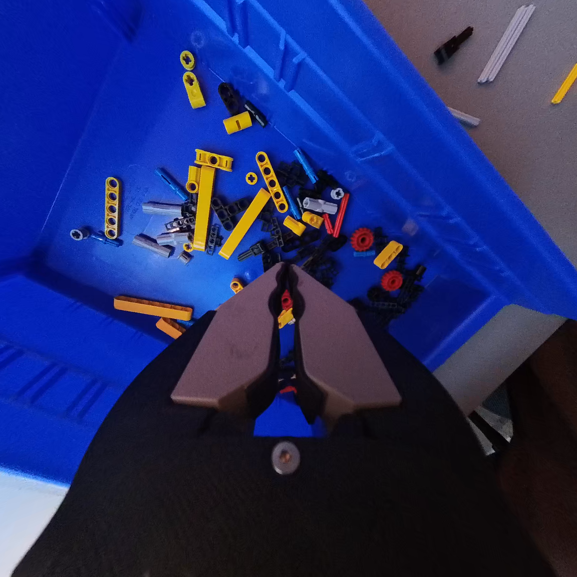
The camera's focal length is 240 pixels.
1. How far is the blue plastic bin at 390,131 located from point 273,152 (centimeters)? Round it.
9 centimeters
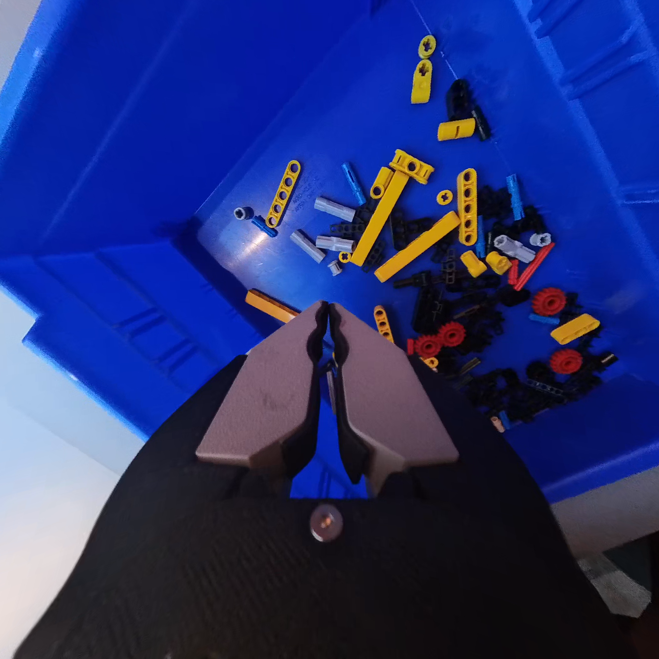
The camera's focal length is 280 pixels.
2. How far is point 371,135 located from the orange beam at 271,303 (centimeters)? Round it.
11 centimeters
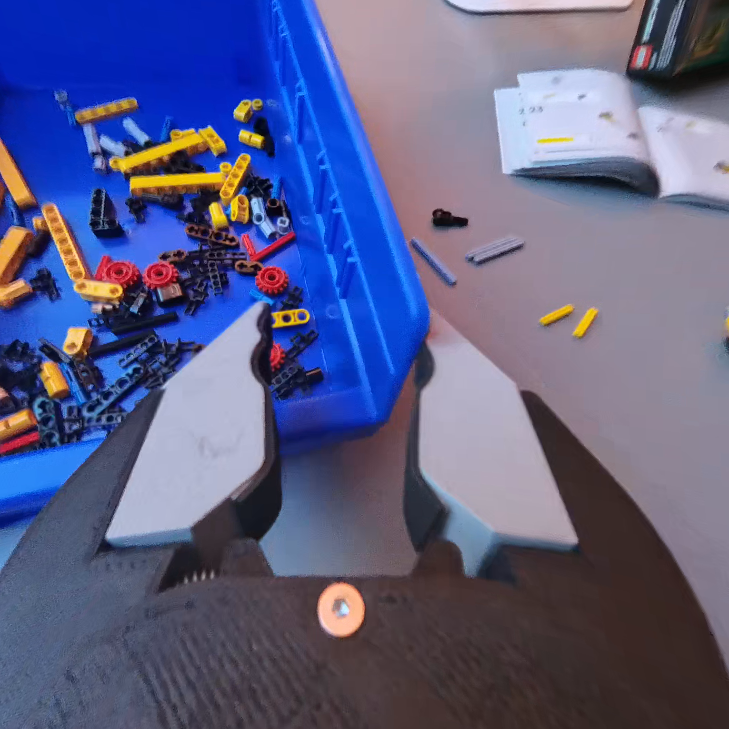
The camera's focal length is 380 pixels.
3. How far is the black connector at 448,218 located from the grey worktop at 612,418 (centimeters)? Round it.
15 centimeters
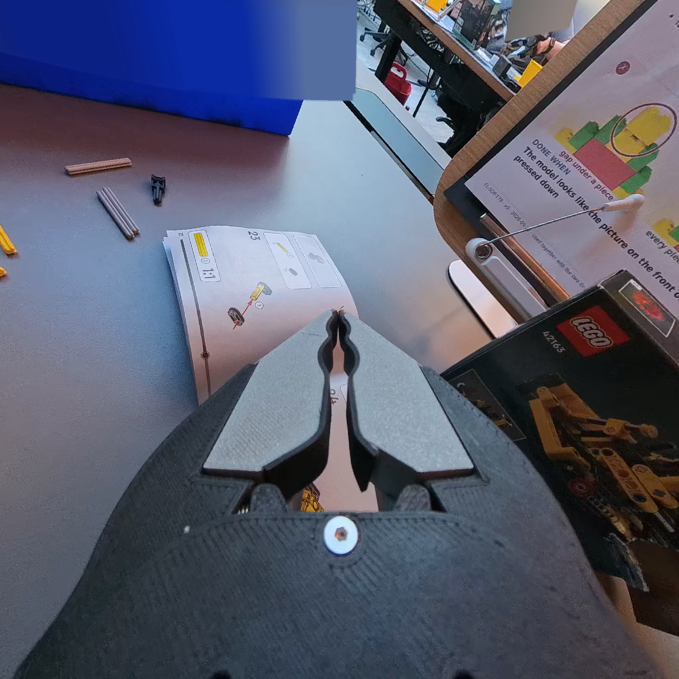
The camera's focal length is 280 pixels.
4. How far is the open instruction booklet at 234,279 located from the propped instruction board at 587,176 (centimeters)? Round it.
24 centimeters
